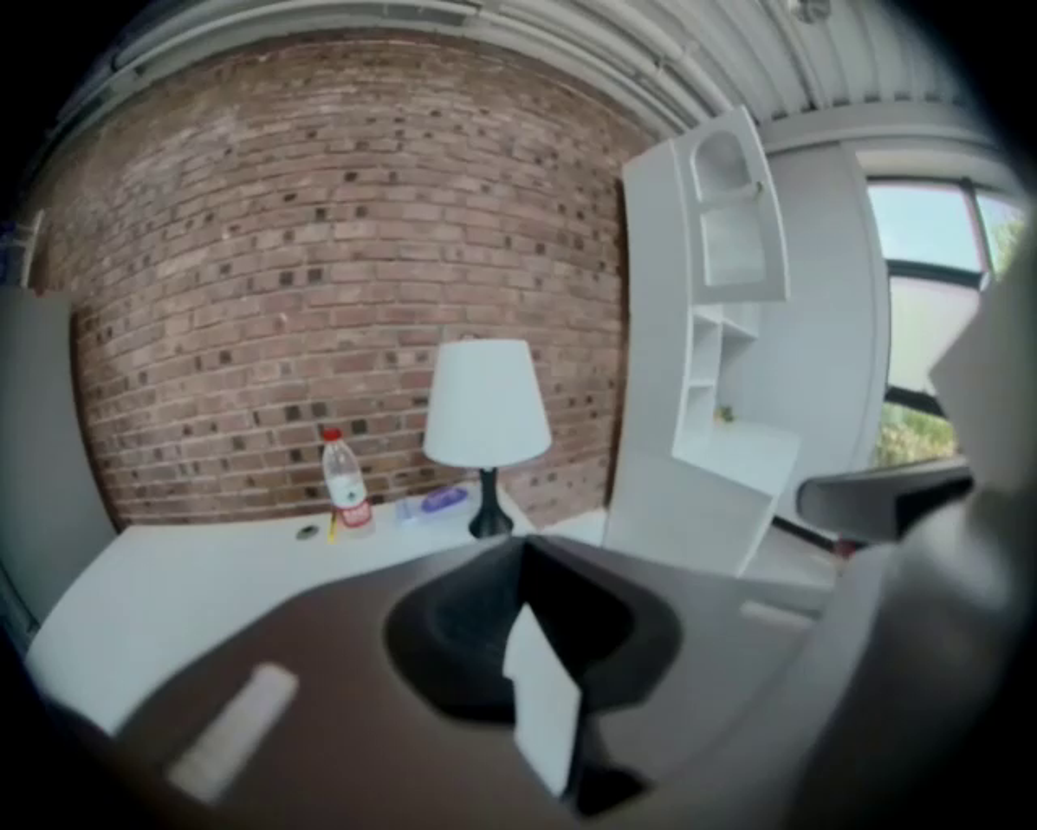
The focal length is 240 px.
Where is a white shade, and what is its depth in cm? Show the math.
Location: (488, 419)
Edges: (487, 339), (487, 467)
Size in pixels = 467 - 339 = 128 px
Physical size: about 17.3 cm
Depth = focal length * physical size / size in pixels = 240 * 17.3 / 128 = 32.4 cm
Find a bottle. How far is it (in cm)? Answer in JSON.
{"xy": [344, 480], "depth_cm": 37.4}
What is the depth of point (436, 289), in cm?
60.6
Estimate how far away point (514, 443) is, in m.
0.330
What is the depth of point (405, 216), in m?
0.516
